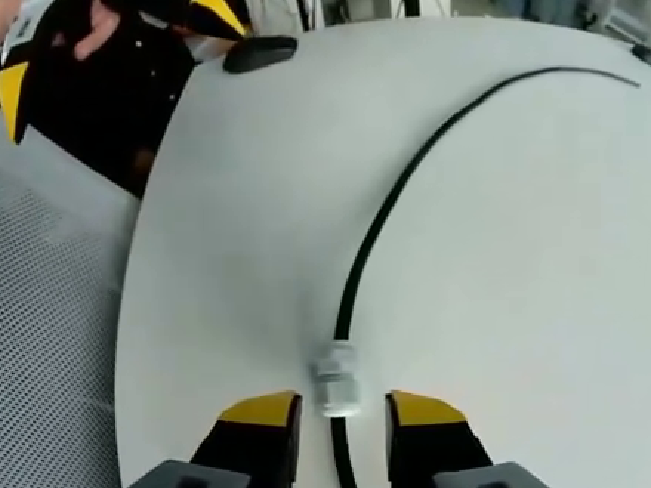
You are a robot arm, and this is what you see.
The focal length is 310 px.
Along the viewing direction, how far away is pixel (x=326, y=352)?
~13.5 centimetres
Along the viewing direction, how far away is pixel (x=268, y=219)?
~19.6 centimetres
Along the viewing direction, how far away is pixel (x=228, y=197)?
~21.4 centimetres
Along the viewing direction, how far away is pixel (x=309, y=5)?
~118.0 centimetres
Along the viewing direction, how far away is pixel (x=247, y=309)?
~16.2 centimetres
